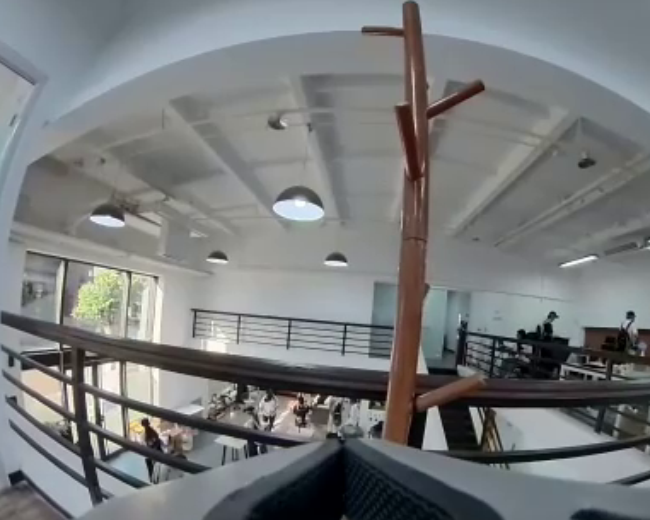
Camera distance of the point at [444, 215]? Reply in plain English.
The camera is 6.18 meters from the point at [444, 215].

What distance is there between the point at [442, 92] and the point at [202, 304]? Reply in plain English.
Roughly 7.73 meters.

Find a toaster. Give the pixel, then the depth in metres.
This photo doesn't show any toaster.

